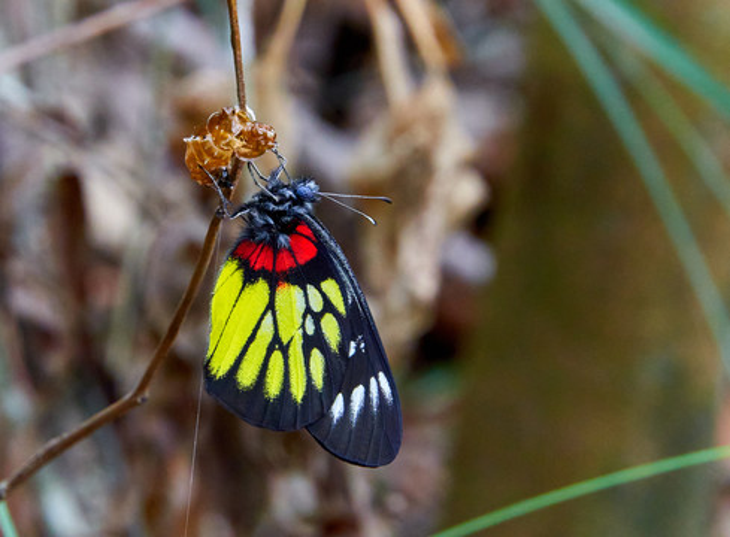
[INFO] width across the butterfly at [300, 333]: 2.4 centimeters
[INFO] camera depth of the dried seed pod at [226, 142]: 13.4 centimeters
